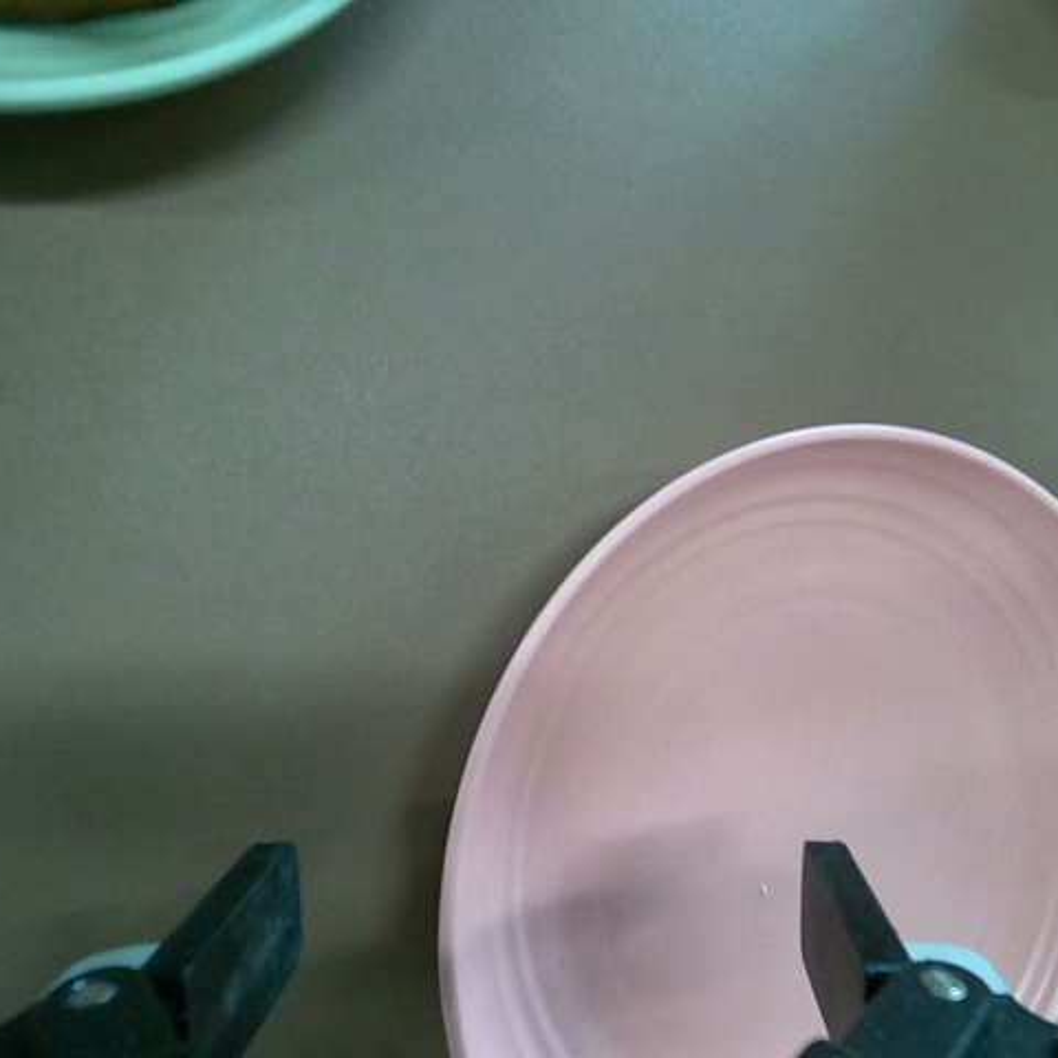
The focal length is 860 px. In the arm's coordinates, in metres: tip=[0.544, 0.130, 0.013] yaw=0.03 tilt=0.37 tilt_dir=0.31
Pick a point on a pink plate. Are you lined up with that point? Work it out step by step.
Pink plate: pixel (856, 638)
Going straight down, the gripper lands at: (533, 838)
Gap right in the image ≈ 0.087 m
Gap up in the image ≈ 0.036 m
Image right, in the arm's axes = (cos(yaw), sin(yaw)) = (cos(0.03), sin(0.03)) = (1.000, 0.030)
Image up, in the arm's axes = (-sin(yaw), cos(yaw)) = (-0.030, 1.000)
Move = gap right × image right + gap up × image up = 0.087 × (1.000, 0.030) + 0.036 × (-0.030, 1.000) = (0.086, 0.039) m
Goal = tip + move = (0.544, 0.130) + (0.086, 0.039) = (0.630, 0.169) m
Length of the move = √(0.086² + 0.039²) = 0.094 m
Lined up (within 0.02 m)? 0.094 ≥ 0.02, so no
